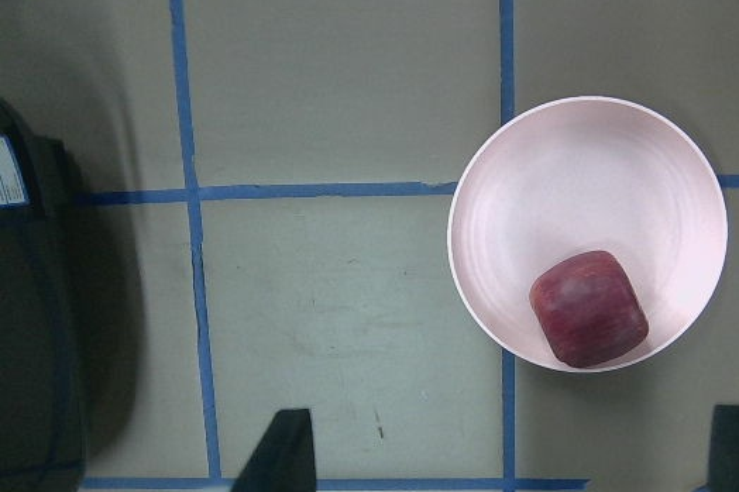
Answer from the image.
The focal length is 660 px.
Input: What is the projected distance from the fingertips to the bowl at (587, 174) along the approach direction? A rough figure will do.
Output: 34 centimetres
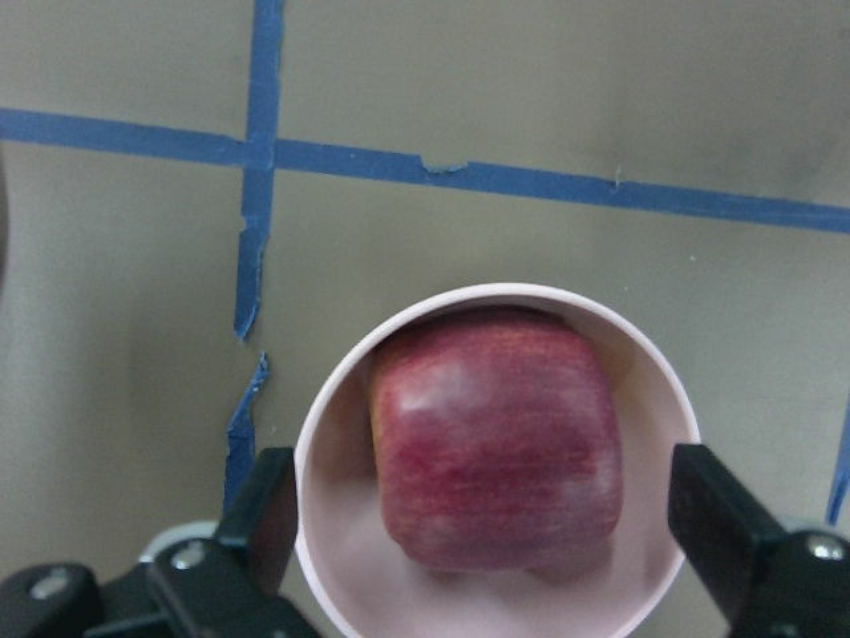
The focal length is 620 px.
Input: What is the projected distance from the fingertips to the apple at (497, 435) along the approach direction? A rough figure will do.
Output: 1 centimetre
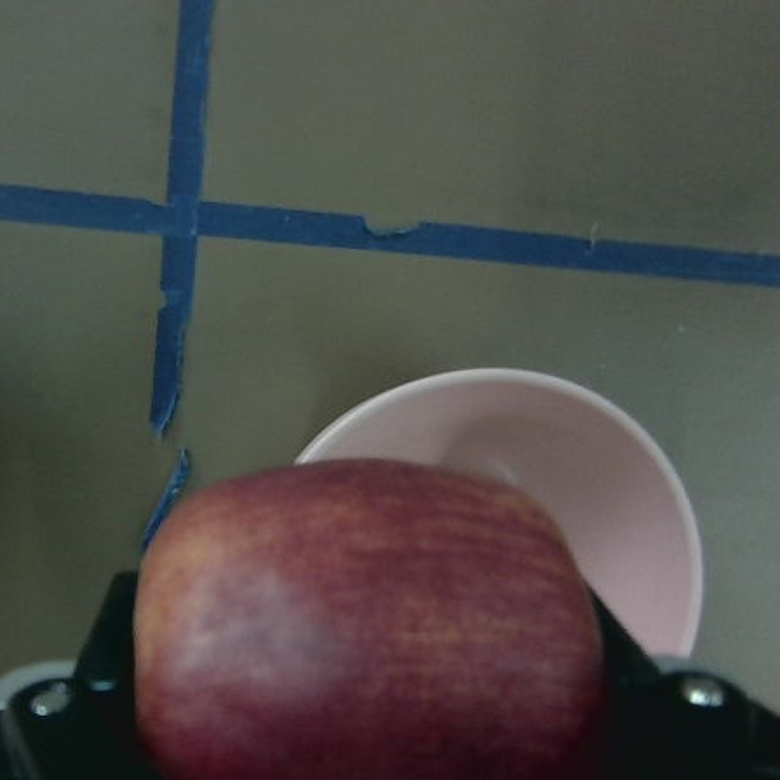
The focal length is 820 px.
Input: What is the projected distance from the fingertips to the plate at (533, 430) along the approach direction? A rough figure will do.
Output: 8 centimetres
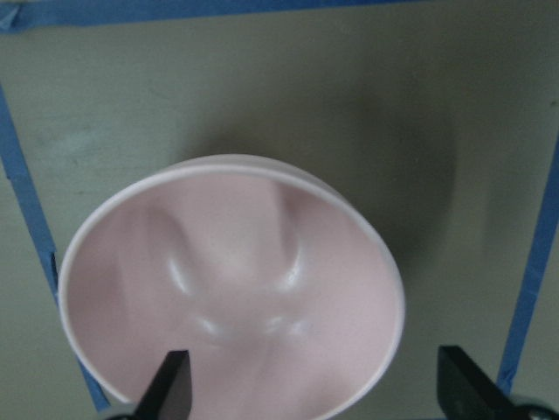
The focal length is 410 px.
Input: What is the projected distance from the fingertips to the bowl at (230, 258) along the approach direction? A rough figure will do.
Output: 4 centimetres
